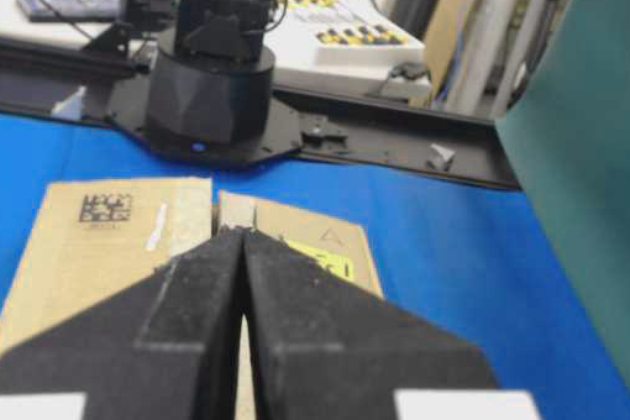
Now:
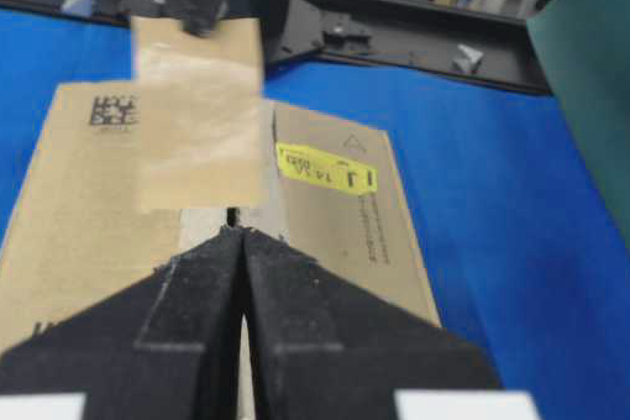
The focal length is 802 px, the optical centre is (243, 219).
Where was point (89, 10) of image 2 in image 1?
[79, 114]
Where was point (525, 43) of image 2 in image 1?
[495, 142]
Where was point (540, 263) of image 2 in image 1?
[516, 353]
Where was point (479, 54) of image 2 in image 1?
[451, 153]
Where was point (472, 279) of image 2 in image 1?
hidden
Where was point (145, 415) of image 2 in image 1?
on the gripper
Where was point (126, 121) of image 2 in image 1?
[115, 218]
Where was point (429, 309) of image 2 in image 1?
hidden
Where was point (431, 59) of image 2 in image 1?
[406, 158]
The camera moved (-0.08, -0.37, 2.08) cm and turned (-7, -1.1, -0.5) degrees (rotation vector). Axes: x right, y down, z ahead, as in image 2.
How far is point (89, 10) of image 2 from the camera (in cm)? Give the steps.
Same point in image 1: (79, 114)
Lens distortion: small
Without the rotation = (79, 114) rotated by (7, 1.1, 0.5) degrees = (93, 11)
Disparity in x = 93 − 89 = 4 px, too small to triangulate
Depth ≈ 81.4 cm
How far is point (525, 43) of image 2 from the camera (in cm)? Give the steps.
Same point in image 1: (495, 142)
Lens distortion: small
Without the rotation = (495, 142) rotated by (7, 1.1, 0.5) degrees = (518, 43)
Disparity in x = 518 − 525 = -7 px, too small to triangulate
Depth ≈ 98.3 cm
